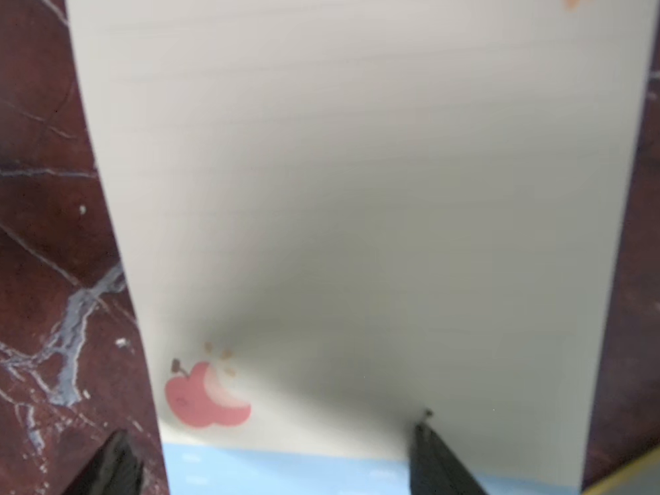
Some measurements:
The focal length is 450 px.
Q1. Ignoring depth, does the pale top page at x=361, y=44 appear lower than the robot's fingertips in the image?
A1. No.

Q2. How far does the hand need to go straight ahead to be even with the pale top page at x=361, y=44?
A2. 16 millimeters ahead.

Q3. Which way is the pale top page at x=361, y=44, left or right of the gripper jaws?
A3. Right, as far as I can tell.

